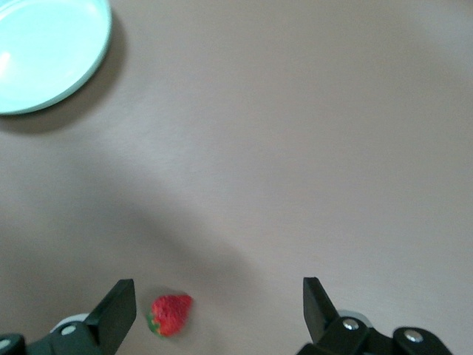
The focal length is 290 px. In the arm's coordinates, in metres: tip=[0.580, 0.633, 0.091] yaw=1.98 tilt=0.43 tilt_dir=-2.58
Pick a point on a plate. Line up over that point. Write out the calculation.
Plate: at (53, 40)
Spot straight below the gripper: (232, 278)
Error right in the image ~ -0.205 m
Error up in the image ~ 0.260 m
Image right, in the arm's axes = (cos(yaw), sin(yaw)) = (cos(1.98), sin(1.98)) = (-0.398, 0.917)
Image up, in the arm's axes = (-sin(yaw), cos(yaw)) = (-0.917, -0.398)
Move = error right * image right + error up * image up = -0.205 * (-0.398, 0.917) + 0.260 * (-0.917, -0.398) = (-0.157, -0.291) m
Goal = tip + move = (0.580, 0.633) + (-0.157, -0.291) = (0.423, 0.342) m
Length of the move = sqrt((-0.157)**2 + (-0.291)**2) = 0.331 m
Lined up before the move (within 0.02 m)? 0.331 >= 0.02, so no
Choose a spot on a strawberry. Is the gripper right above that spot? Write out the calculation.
Strawberry: at (168, 316)
Spot straight below the gripper: (232, 278)
Error right in the image ~ -0.053 m
Error up in the image ~ -0.029 m
Image right, in the arm's axes = (cos(yaw), sin(yaw)) = (cos(1.98), sin(1.98)) = (-0.398, 0.917)
Image up, in the arm's axes = (-sin(yaw), cos(yaw)) = (-0.917, -0.398)
Move = error right * image right + error up * image up = -0.053 * (-0.398, 0.917) + (-0.029) * (-0.917, -0.398) = (0.048, -0.037) m
Goal = tip + move = (0.580, 0.633) + (0.048, -0.037) = (0.628, 0.596) m
Length of the move = sqrt(0.048**2 + (-0.037)**2) = 0.061 m
Lined up (within 0.02 m)? 0.061 >= 0.02, so no
